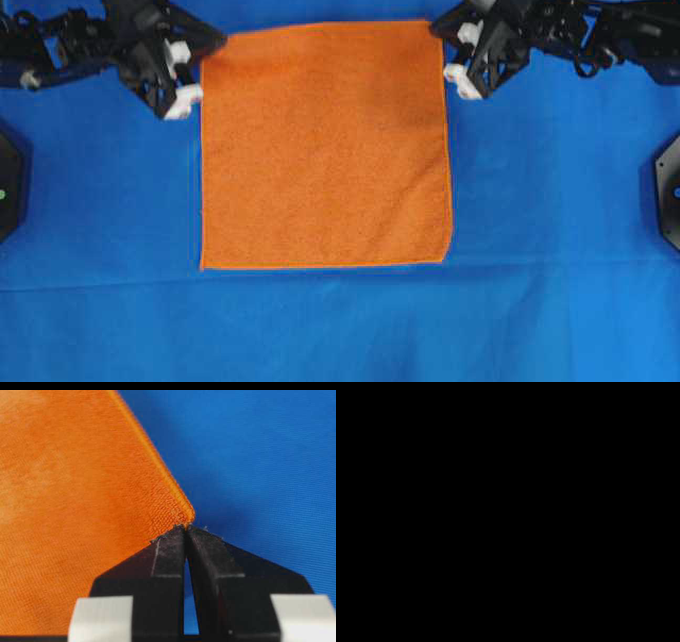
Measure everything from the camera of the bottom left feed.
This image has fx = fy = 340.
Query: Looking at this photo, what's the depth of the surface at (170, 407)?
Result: 234 mm.
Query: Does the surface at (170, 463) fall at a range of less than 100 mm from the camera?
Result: Nope.
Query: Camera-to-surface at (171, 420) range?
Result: 231 mm.
